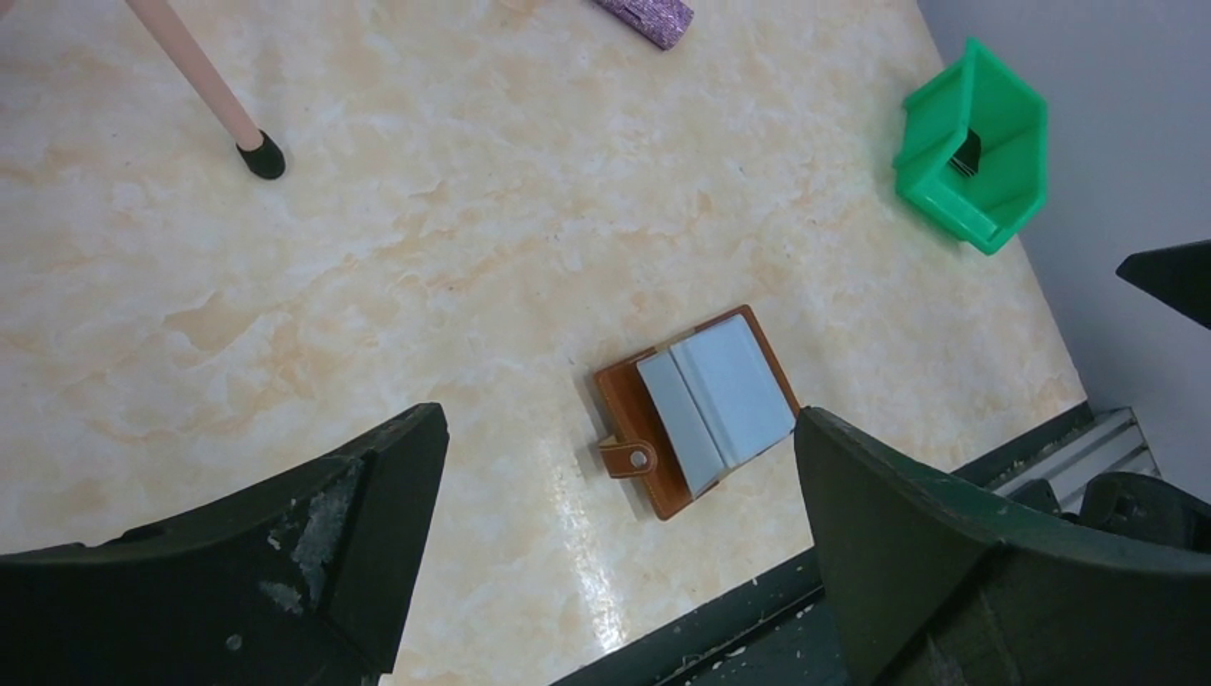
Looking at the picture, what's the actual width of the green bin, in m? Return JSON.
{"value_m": 0.176}

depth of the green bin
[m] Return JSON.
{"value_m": 0.659}

